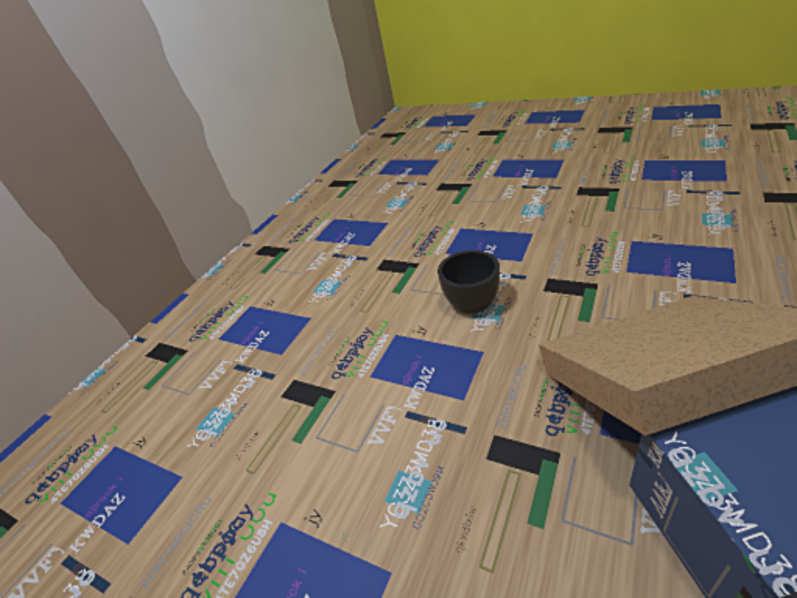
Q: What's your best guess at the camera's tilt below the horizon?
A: Roughly 39°
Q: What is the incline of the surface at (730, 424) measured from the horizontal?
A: Roughly 0°
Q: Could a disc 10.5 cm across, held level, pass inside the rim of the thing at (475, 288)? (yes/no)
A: No
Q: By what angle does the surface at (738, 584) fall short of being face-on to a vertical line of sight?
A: Roughly 90°
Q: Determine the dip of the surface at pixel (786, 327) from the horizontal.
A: Roughly 33°
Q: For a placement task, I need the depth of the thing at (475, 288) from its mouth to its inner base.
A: Roughly 3.6 cm
